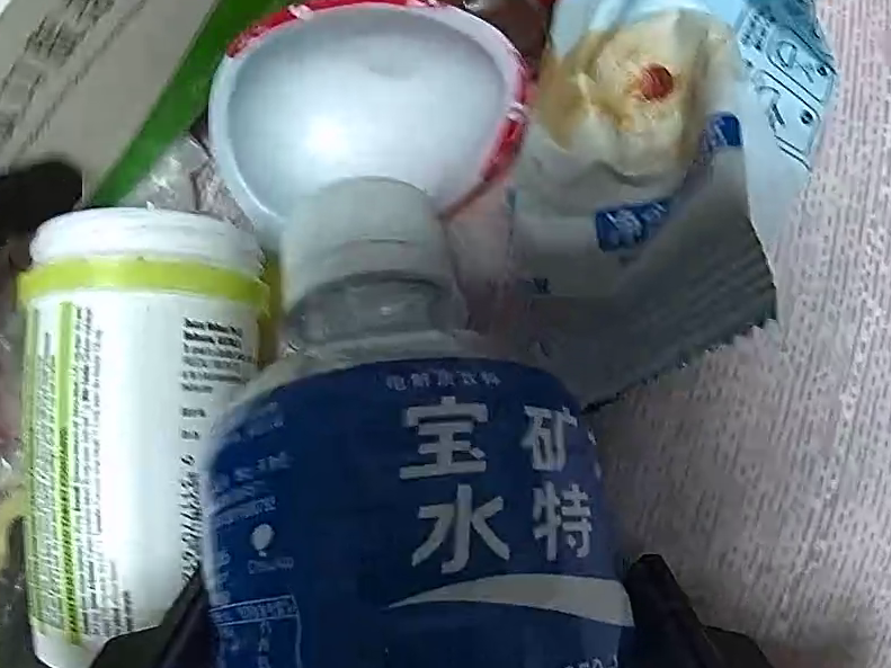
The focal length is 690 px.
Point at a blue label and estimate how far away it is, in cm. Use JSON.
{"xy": [408, 532], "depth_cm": 8.3}
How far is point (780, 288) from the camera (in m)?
0.12
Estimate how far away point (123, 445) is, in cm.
11.2
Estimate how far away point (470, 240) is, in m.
0.14
